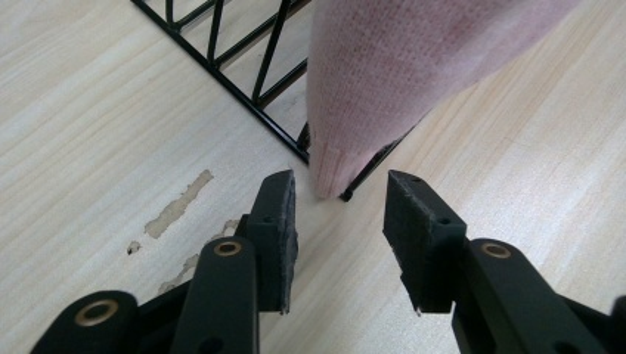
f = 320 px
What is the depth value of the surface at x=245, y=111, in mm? 164
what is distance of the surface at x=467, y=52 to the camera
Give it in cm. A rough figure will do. 7
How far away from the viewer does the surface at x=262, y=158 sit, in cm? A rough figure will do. 16
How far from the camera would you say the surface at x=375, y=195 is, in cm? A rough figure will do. 16
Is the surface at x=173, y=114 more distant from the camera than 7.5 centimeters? yes
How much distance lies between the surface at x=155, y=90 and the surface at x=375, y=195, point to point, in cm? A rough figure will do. 12
